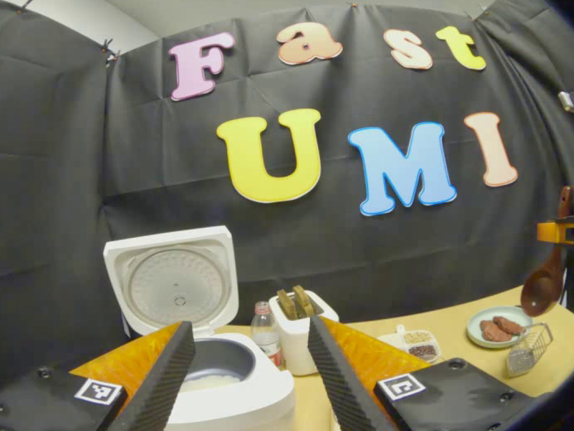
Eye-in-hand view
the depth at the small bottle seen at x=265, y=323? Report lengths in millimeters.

Approximately 572 millimeters

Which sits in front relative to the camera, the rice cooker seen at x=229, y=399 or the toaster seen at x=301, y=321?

The rice cooker

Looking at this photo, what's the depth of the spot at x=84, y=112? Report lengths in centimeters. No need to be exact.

Approximately 78 centimeters

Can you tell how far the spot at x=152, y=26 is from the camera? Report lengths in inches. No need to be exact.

Approximately 74 inches

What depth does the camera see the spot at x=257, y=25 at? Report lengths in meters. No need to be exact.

Approximately 0.85 meters

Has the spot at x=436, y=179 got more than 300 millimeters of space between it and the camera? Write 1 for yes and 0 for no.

1

